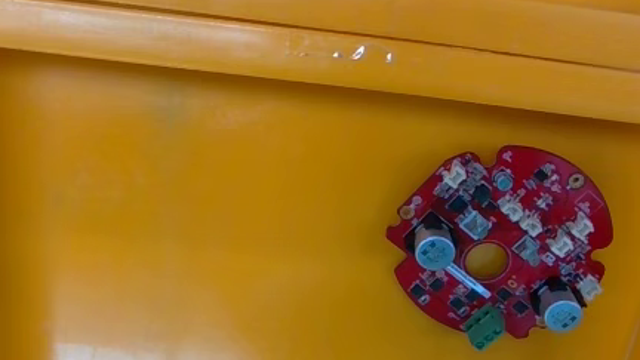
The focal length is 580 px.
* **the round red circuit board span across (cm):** 9.1
